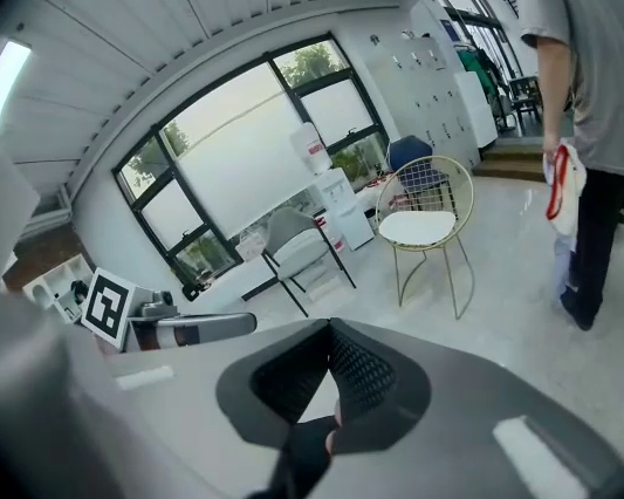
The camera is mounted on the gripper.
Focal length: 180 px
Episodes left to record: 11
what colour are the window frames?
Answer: Black or very dark
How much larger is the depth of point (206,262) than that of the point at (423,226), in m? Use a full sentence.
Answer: Taking the point at (423,226) as the reference, point (206,262) is farther away by 1.6 meters.
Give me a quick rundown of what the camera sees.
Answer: A gripper fills the bottom of a tilted wide-angle view of a bright room with a pale, shiny floor. There are several chairs and a water dispenser near large dark-framed windows, and a black-and-white marker on the left. A person stands at the right holding some red and white material.
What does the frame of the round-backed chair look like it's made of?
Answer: It looks like thin gold-toned metal wire.
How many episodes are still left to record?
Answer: There are 11 episodes left to record.
